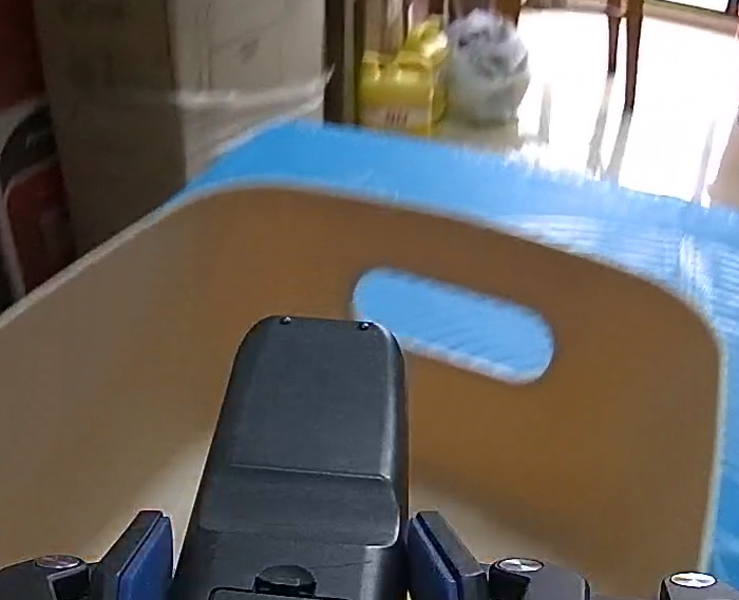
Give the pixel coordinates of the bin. (708, 456)
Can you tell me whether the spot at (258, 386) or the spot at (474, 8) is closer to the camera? spot at (258, 386)
